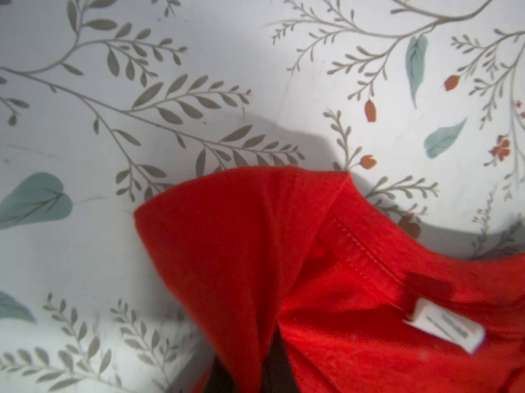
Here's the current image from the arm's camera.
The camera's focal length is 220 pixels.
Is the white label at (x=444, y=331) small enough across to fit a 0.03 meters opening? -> yes
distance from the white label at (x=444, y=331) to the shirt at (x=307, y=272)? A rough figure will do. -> 0.07 meters
